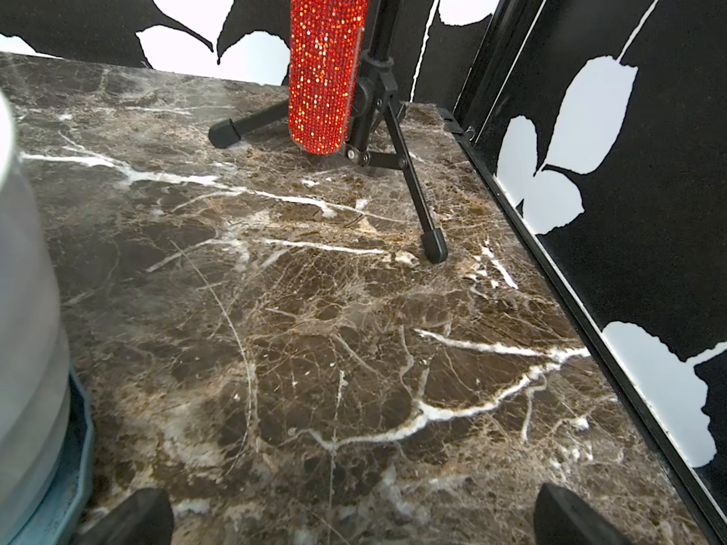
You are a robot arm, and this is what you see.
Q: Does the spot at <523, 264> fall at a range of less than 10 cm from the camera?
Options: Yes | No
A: No
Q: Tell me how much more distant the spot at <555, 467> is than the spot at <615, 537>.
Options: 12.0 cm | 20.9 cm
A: 12.0 cm
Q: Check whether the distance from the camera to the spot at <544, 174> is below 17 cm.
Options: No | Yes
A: No
